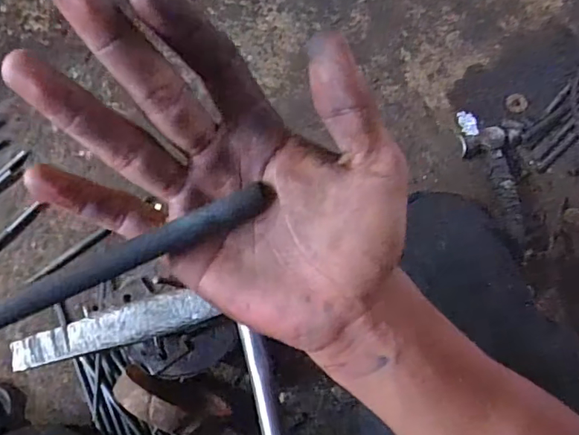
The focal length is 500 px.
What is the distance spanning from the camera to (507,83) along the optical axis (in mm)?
1008

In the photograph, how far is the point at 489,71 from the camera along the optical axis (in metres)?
1.02

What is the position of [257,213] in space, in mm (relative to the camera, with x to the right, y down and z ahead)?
(-13, -1, 217)

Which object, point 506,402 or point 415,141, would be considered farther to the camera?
point 415,141

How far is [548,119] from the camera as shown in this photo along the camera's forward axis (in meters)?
0.96

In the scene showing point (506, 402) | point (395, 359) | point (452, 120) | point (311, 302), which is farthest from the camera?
point (452, 120)

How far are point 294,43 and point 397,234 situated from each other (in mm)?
943

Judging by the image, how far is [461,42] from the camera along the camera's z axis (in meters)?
1.05

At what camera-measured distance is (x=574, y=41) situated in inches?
40.26

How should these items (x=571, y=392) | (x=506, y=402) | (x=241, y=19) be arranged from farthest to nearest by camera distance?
(x=241, y=19)
(x=571, y=392)
(x=506, y=402)

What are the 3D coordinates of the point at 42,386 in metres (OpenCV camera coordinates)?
(-0.450, 0.309, 0.914)

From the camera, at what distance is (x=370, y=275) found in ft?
0.69

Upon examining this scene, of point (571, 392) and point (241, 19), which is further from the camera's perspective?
point (241, 19)

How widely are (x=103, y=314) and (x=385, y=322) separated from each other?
43.9cm

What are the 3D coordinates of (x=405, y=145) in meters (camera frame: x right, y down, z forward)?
(0.233, -0.143, 1.004)

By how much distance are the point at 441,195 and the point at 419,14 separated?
40.9cm

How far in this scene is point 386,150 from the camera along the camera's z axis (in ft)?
0.69

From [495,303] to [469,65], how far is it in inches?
19.54

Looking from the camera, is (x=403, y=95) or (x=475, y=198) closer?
(x=475, y=198)

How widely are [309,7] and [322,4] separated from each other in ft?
0.09

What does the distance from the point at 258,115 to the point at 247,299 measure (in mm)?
79

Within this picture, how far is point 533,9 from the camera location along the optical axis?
3.478 ft

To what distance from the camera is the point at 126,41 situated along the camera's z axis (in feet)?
0.59
